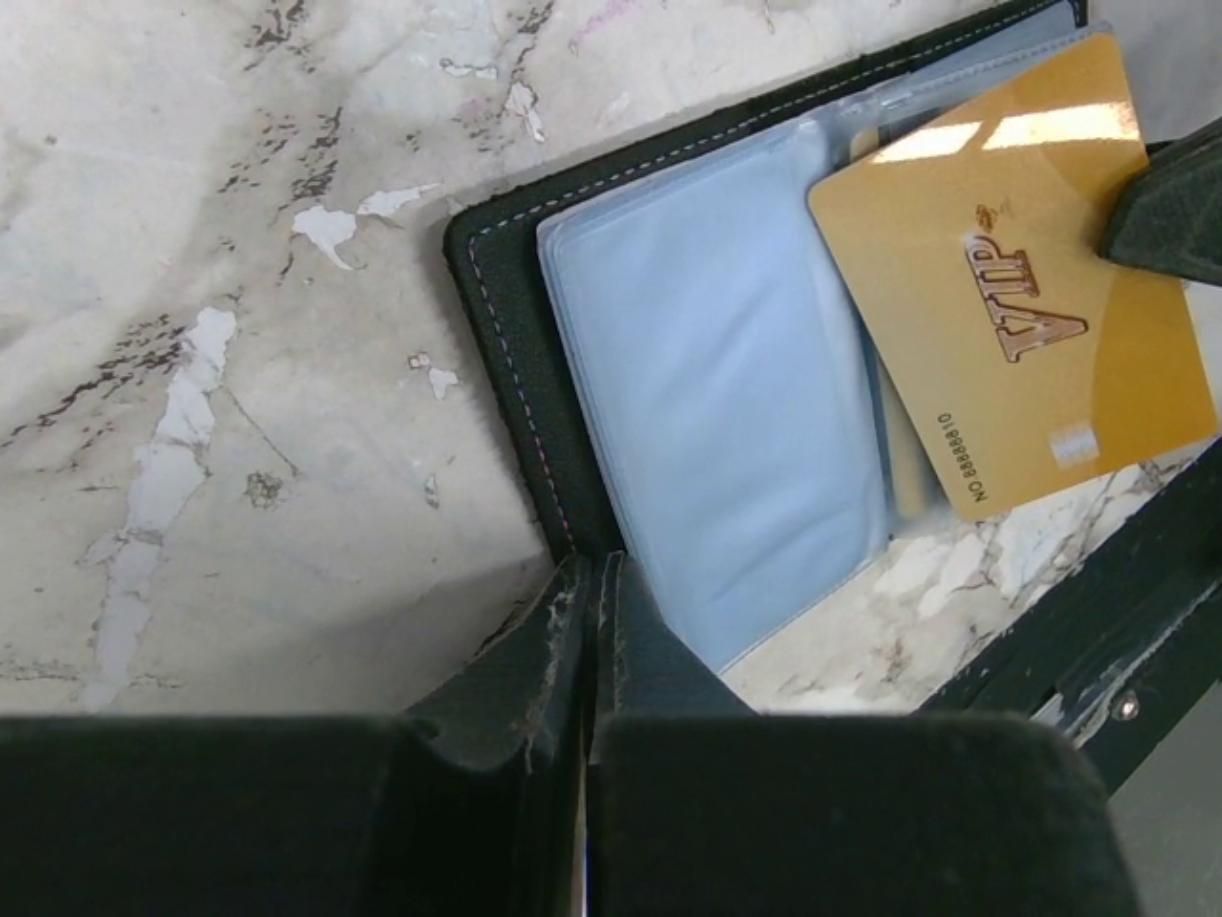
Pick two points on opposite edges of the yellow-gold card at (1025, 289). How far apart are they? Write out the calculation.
True size ≈ 7.8 cm
Endpoints: (957, 110), (1096, 474)
Size in the image = √((1096 - 957)² + (474 - 110)²) = 390 px
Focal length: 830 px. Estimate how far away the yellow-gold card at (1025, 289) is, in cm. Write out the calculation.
Distance = focal length · true size / size in the image = 830 · 7.8 / 390 = 16.6 cm
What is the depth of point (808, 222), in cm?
15.2
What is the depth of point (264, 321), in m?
0.11
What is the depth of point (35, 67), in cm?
9.3
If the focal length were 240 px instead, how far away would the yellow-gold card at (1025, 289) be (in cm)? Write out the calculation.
Distance = focal length · true size / size in the image = 240 · 7.8 / 390 = 4.8 cm
